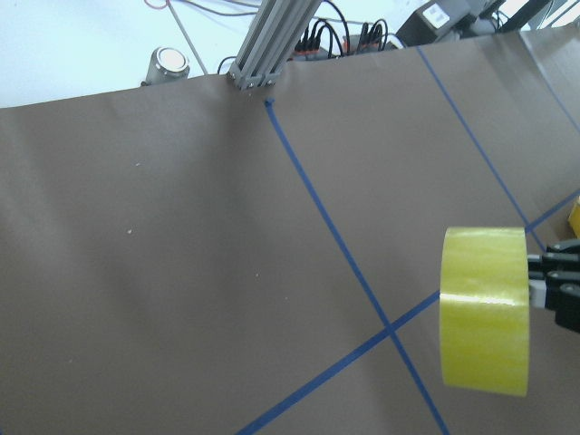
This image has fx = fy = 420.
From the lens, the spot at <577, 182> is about 89 cm away.
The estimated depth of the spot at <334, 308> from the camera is 51 cm.
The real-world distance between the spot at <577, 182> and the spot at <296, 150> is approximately 68 cm.
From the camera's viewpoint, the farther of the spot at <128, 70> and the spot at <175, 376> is the spot at <128, 70>.
